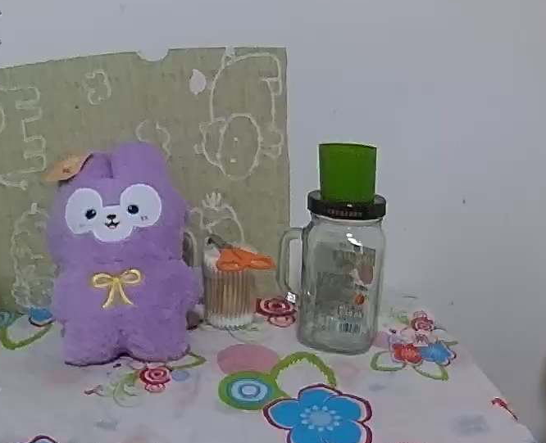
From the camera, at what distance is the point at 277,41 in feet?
1.72

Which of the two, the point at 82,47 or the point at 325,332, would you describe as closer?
the point at 325,332

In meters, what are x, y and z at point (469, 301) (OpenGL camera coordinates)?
(0.269, -0.091, -0.641)

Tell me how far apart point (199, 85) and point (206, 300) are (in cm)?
22.6

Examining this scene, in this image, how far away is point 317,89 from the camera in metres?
0.55

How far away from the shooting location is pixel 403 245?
1.986 ft

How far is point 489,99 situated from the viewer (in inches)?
22.95

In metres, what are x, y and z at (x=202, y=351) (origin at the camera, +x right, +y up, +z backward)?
(-0.064, -0.120, -0.450)

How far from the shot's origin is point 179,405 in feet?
1.20

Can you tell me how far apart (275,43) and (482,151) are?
0.920ft

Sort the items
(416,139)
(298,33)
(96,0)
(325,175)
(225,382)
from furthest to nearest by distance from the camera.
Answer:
(416,139), (298,33), (96,0), (325,175), (225,382)

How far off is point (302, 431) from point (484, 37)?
509 millimetres

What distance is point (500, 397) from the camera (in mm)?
397

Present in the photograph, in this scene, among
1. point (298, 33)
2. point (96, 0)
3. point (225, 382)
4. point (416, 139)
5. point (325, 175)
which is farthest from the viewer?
point (416, 139)

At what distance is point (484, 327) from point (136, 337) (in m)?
0.48

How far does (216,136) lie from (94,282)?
0.692ft

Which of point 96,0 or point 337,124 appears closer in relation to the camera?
point 96,0

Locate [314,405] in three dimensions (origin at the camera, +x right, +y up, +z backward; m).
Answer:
(0.036, -0.140, -0.376)

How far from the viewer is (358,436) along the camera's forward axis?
0.34 metres

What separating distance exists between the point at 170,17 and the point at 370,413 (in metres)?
0.42

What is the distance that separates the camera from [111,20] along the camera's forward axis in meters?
0.49

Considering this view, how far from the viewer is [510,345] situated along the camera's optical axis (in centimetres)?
67.4

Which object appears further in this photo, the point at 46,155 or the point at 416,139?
the point at 416,139
